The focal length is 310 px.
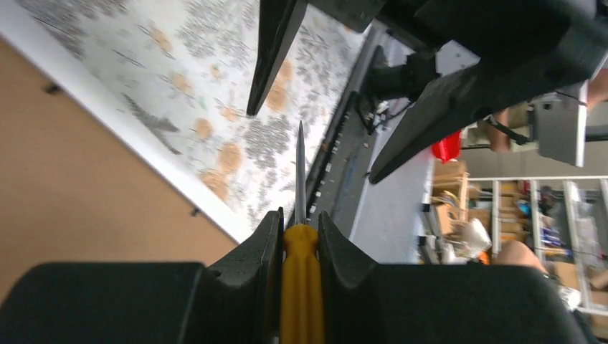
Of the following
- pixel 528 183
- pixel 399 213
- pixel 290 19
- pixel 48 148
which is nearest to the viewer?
pixel 290 19

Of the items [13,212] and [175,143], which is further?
[175,143]

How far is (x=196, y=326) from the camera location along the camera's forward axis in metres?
0.036

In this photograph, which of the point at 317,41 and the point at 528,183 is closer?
the point at 317,41

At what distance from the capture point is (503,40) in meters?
0.132

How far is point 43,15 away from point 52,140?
80mm

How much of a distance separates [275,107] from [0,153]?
0.825ft

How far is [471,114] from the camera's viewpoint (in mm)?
149

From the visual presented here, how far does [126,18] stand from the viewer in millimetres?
222

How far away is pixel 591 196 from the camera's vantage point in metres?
3.564

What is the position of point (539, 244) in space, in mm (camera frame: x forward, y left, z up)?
(3407, -2617, -776)

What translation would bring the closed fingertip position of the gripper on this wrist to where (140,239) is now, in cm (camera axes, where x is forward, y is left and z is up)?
(5.7, 10.9, -2.5)

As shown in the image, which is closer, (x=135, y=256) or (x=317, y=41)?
(x=135, y=256)

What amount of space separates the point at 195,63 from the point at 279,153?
5.41 inches

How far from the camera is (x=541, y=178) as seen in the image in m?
3.884

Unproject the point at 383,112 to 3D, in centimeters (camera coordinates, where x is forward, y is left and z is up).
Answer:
(62.5, -15.8, 12.8)

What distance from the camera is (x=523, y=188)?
391.1 cm

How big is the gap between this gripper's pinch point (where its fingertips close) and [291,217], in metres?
0.241

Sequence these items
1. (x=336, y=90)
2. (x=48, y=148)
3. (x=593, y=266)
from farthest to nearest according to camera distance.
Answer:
1. (x=593, y=266)
2. (x=336, y=90)
3. (x=48, y=148)

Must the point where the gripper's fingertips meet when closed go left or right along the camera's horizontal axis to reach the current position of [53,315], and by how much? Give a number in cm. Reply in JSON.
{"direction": "left", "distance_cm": 2.3}

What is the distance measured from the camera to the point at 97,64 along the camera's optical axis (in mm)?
206

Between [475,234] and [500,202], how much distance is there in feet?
3.917

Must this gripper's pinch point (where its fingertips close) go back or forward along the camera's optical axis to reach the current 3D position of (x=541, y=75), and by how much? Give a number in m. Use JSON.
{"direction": "back", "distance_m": 0.030}

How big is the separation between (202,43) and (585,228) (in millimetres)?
4459

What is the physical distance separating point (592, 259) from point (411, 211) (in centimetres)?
360.8

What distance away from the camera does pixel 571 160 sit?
993 mm

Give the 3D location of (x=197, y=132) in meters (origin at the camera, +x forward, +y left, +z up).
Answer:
(0.271, 0.095, 0.037)
